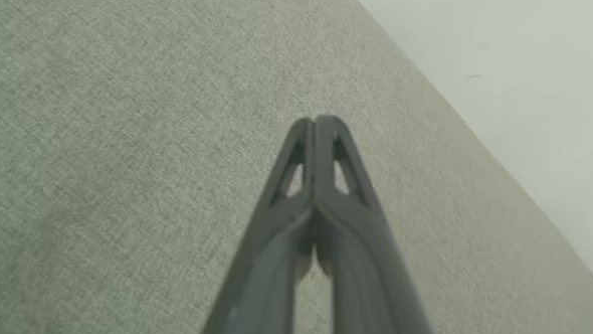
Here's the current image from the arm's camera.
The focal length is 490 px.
Tell me if the spot at pixel (483, 214) is beyond 20 centimetres from the camera.
=> Yep.
Can you tell how much farther the camera is from the spot at pixel (522, 267) than from the spot at pixel (226, 219)? (Unit: centimeters)
=> 19 centimetres.
the spot at pixel (252, 40) vs the spot at pixel (378, 110), which is further away
=> The spot at pixel (378, 110).
Which one's nearer, the spot at pixel (126, 309) or the spot at pixel (491, 103)?
=> The spot at pixel (126, 309).
how far is the spot at pixel (522, 267) from the spot at pixel (378, 110) in real life
(Unit: centimeters)
=> 18 centimetres.
Can you estimate how far the spot at pixel (252, 40) is from the spot at pixel (483, 214)? (Unit: centimeters)
=> 24 centimetres.
What distance is there between the spot at pixel (126, 309) and the spot at pixel (491, 103)? (Unit: centimeters)
=> 62 centimetres.
